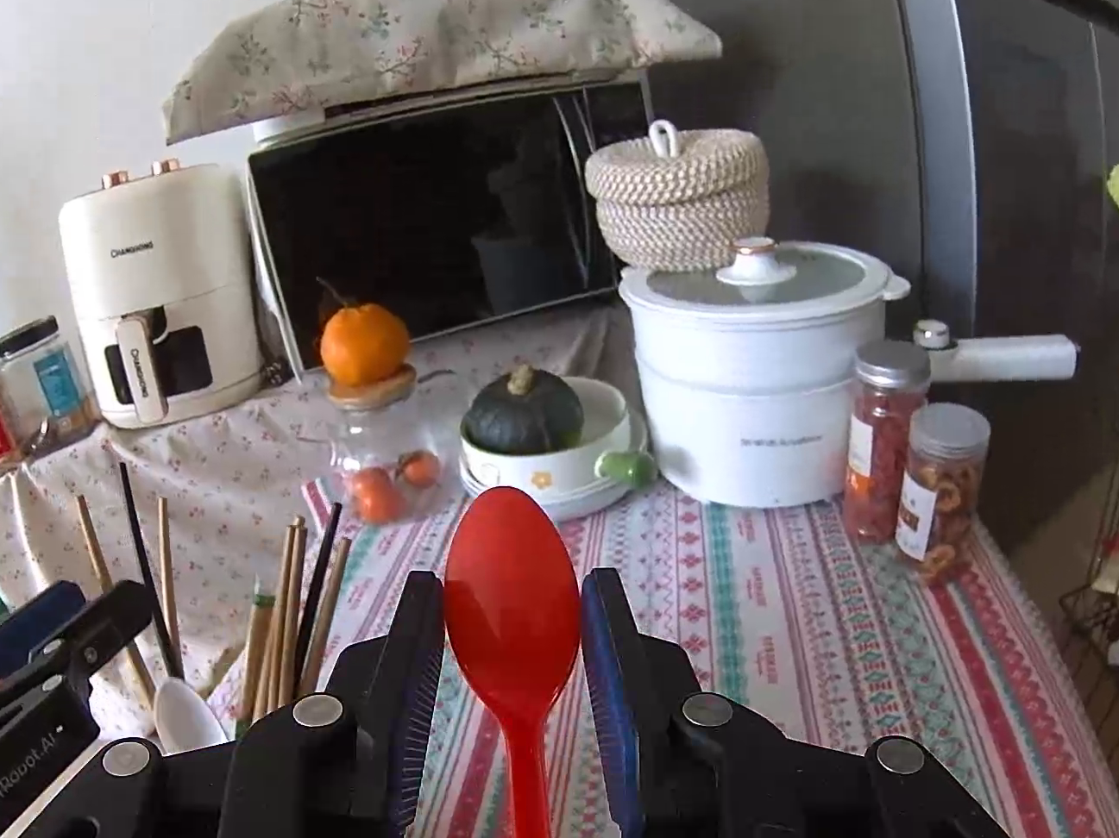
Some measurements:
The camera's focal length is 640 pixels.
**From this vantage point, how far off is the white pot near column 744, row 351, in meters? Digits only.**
0.438

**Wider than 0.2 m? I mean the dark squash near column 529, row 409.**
No

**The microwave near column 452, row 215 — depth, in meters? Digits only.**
0.668

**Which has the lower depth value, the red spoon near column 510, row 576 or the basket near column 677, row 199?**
red spoon

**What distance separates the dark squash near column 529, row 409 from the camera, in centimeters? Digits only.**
54.3

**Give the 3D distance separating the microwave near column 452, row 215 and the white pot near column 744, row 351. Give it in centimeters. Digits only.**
37.0

